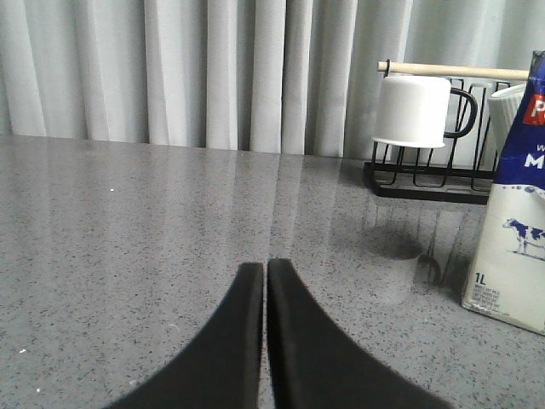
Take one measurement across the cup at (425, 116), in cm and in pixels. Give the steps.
True size ≈ 8.9 cm
Edge pixels: (422, 148), (429, 76)
Size in the image = √((429 - 422)² + (148 - 76)²) = 72 px
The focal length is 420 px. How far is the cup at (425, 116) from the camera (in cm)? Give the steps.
Distance = focal length · true size / size in the image = 420 · 8.9 / 72 = 51.9 cm
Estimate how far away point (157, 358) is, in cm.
26.8
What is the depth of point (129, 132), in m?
0.810
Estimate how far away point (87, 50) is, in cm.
73.5
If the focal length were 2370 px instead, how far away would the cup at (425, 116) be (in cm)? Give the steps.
Distance = focal length · true size / size in the image = 2370 · 8.9 / 72 = 293.0 cm
